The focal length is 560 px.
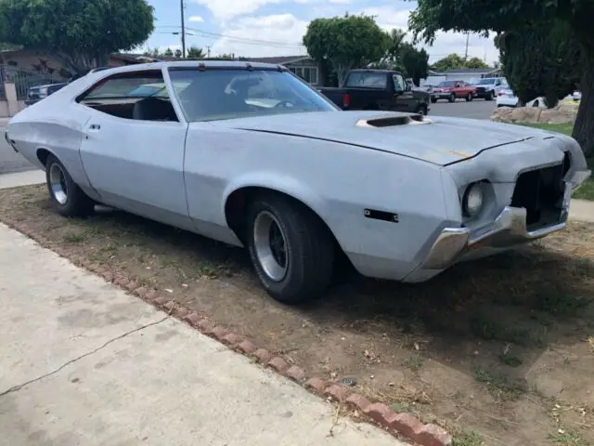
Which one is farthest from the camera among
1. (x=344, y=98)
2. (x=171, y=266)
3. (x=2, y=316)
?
(x=344, y=98)

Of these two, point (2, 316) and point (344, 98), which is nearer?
point (2, 316)

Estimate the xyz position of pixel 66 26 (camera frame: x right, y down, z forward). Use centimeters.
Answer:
(-1404, -1195, 3419)

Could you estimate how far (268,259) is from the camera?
3.68 m

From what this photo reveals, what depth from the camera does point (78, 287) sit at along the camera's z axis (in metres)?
3.96

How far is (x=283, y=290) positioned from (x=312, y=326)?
0.32m

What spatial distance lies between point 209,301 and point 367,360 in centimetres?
123

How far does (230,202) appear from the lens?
12.0 feet

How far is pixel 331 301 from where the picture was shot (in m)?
3.67

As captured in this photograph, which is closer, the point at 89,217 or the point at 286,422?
the point at 286,422

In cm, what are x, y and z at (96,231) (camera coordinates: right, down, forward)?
(-187, 8, 525)

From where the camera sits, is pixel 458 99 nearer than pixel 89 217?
No

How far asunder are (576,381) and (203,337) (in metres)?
1.96

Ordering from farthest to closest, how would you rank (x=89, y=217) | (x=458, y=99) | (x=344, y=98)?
(x=458, y=99)
(x=344, y=98)
(x=89, y=217)

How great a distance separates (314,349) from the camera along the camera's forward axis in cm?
304

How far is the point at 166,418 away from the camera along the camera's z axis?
2.50 meters

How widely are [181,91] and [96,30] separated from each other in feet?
114

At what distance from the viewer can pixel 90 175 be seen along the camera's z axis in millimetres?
4863

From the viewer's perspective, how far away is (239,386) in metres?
2.72

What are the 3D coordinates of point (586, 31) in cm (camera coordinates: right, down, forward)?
(404, -268, 785)

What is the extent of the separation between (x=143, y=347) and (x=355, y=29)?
4544 centimetres

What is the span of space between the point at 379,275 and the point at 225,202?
1.12 meters

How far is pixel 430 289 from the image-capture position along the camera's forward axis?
3764 mm
